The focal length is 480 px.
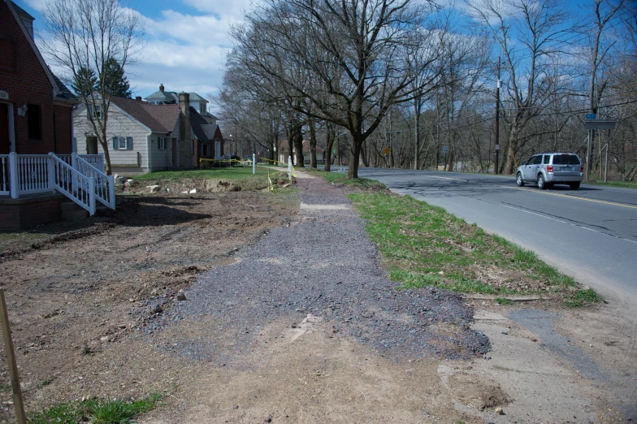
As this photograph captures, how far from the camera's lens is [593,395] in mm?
3936

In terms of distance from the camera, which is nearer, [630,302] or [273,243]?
[630,302]

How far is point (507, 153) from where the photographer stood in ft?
186

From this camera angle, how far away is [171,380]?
4.05m

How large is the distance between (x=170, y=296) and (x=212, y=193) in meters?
16.0

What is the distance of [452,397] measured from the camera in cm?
383

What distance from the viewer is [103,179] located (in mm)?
15180

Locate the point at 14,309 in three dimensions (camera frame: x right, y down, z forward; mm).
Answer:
(-3646, 1173, 5727)

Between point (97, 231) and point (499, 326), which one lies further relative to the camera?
point (97, 231)

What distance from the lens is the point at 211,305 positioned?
5.91 m

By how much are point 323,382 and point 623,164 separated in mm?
48048

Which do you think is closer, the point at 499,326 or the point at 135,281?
the point at 499,326

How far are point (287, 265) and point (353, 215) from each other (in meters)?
6.47

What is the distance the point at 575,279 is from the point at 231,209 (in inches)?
424

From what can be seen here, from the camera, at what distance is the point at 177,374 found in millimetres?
4176

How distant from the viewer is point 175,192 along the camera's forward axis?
80.5 ft

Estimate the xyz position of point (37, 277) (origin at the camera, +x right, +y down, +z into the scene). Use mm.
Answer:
(-4247, 990, 7230)

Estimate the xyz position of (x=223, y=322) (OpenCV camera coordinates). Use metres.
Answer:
(-1.07, 1.24, 5.39)

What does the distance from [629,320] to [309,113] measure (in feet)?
67.3

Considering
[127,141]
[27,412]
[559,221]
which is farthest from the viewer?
[127,141]

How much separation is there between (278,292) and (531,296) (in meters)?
3.46

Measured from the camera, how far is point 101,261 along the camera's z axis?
845 cm

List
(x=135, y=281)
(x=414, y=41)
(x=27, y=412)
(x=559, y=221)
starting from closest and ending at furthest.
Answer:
(x=27, y=412) → (x=135, y=281) → (x=559, y=221) → (x=414, y=41)
